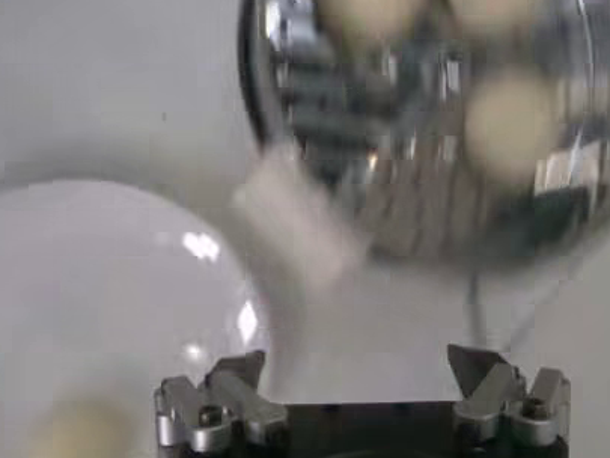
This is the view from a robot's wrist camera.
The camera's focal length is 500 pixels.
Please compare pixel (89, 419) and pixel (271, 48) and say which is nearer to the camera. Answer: Pixel (271, 48)
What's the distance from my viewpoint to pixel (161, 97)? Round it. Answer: 45 cm
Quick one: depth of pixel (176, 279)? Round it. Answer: 46 cm
